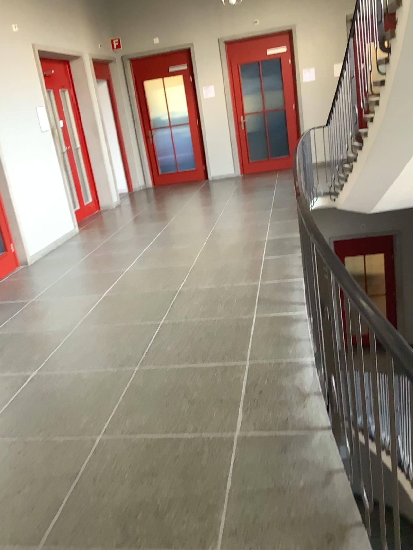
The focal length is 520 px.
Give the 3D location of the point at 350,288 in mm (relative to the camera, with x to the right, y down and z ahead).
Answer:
(468, 44, 1704)

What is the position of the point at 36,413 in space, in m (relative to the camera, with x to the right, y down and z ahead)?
(-0.94, 0.77, 2.88)

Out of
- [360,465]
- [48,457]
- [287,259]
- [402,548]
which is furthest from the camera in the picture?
[287,259]

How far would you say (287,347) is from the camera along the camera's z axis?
3252 mm

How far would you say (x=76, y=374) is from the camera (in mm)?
3261

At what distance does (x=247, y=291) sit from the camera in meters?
4.24

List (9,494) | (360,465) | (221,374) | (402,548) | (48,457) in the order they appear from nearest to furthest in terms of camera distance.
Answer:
1. (402,548)
2. (360,465)
3. (9,494)
4. (48,457)
5. (221,374)

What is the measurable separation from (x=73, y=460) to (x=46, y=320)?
1953 mm

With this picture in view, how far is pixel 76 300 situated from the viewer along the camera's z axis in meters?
4.57

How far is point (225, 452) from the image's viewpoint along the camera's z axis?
2.36m

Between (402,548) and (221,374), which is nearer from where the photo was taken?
(402,548)

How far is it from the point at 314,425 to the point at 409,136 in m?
3.00

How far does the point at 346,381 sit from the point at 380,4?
3365 mm

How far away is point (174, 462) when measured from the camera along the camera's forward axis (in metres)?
2.35

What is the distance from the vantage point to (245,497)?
2.09 meters

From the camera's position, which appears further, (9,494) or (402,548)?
(9,494)

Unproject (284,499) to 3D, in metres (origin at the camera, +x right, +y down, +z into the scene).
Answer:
(0.30, 0.88, 2.06)

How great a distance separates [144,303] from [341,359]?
2570 millimetres

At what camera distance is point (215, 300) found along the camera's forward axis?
412 centimetres

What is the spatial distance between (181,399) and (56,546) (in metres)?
1.02

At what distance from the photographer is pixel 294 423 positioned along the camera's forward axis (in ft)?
8.19

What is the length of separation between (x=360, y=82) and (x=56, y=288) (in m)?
3.34
